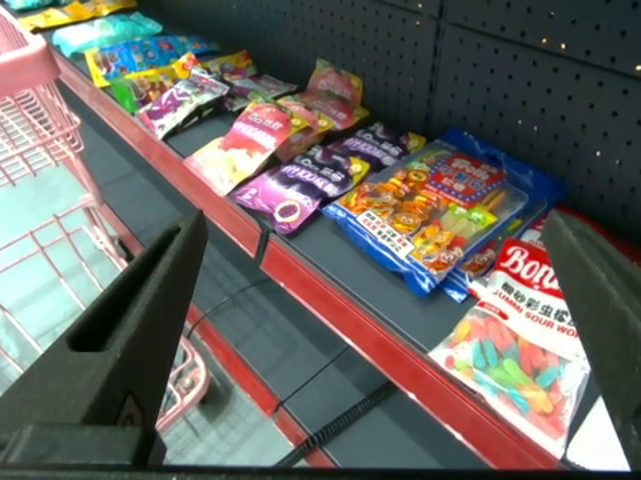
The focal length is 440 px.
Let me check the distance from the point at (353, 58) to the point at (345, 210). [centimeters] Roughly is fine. That's roughly 31 centimeters.
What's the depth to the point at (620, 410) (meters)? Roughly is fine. That's 0.09 meters.
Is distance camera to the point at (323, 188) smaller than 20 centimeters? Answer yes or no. No.
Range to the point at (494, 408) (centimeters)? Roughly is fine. Close to 36 centimeters.
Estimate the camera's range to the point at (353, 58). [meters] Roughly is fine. Looks like 0.68 meters.
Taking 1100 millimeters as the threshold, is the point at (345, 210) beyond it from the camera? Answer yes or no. No.
